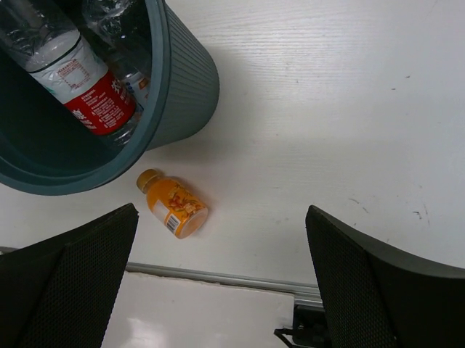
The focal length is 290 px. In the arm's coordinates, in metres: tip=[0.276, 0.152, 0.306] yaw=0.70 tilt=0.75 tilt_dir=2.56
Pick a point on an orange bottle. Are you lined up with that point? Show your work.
Orange bottle: pixel (182, 212)
Going straight down, the gripper lands at: (278, 156)
Error right in the picture ≈ -0.127 m
Error up in the picture ≈ -0.078 m
Picture right, in the arm's axes = (cos(yaw), sin(yaw)) = (cos(0.70), sin(0.70)) = (0.765, 0.644)
Picture up, in the arm's axes = (-sin(yaw), cos(yaw)) = (-0.644, 0.765)
Move = error right × picture right + error up × picture up = -0.127 × (0.765, 0.644) + (-0.078) × (-0.644, 0.765) = (-0.047, -0.141) m
New position = tip + move = (0.276, 0.152) + (-0.047, -0.141) = (0.229, 0.011) m
Distance to move = √((-0.047)² + (-0.141)²) = 0.149 m
Lined up (within 0.02 m)? 0.149 ≥ 0.02, so no
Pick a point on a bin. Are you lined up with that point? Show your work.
Bin: pixel (51, 156)
Going straight down, the gripper lands at: (278, 156)
Error right in the picture ≈ -0.215 m
Error up in the picture ≈ 0.012 m
Picture right, in the arm's axes = (cos(yaw), sin(yaw)) = (cos(0.70), sin(0.70)) = (0.765, 0.644)
Picture up, in the arm's axes = (-sin(yaw), cos(yaw)) = (-0.644, 0.765)
Move = error right × picture right + error up × picture up = -0.215 × (0.765, 0.644) + 0.012 × (-0.644, 0.765) = (-0.172, -0.129) m
New position = tip + move = (0.276, 0.152) + (-0.172, -0.129) = (0.104, 0.023) m
Distance to move = √((-0.172)² + (-0.129)²) = 0.215 m
Lined up (within 0.02 m)? 0.215 ≥ 0.02, so no
